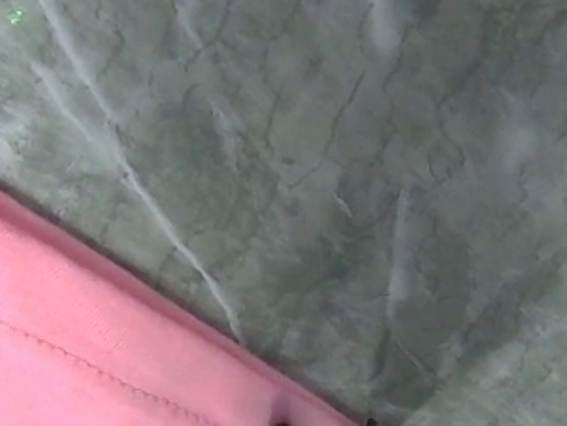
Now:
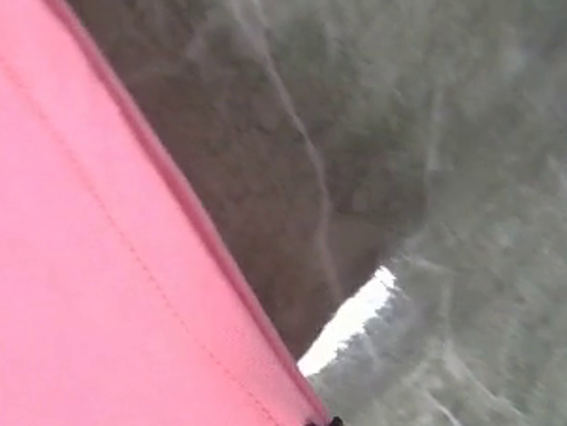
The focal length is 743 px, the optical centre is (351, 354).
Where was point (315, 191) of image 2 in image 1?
[227, 341]
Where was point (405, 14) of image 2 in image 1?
[345, 86]
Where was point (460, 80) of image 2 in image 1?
[435, 176]
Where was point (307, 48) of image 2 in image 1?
[189, 148]
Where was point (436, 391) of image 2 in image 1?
out of view
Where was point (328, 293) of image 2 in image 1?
out of view
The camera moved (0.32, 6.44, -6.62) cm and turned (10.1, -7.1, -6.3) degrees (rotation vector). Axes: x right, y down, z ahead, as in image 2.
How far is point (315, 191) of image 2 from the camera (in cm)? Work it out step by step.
In image 1: (227, 341)
Lens distortion: small
Without the rotation = (227, 341) rotated by (-10.1, 7.1, 6.3) degrees = (314, 464)
Disparity in y = 464 − 191 = 273 px
Pixels from centre = 464 − 354 = 110 px
Depth = (focal length × move down − pixels from centre × move ahead) / disparity = (743 × 6.44 − 110 × (-6.62)) / 273 = (4784.92 − (-728.2)) / 273 = 5513.12 / 273 = 20.2 cm
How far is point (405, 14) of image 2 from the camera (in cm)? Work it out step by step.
In image 1: (345, 86)
Lens distortion: small
Without the rotation = (345, 86) rotated by (-10.1, 7.1, 6.3) degrees = (457, 231)
Disparity in y = 231 − 14 = 217 px
Pixels from centre = 231 − 354 = -123 px
Depth = (focal length × move down − pixels from centre × move ahead) / disparity = (743 × 6.44 − (-123) × (-6.62)) / 217 = (4784.92 − 814.26) / 217 = 3970.66 / 217 = 18.3 cm
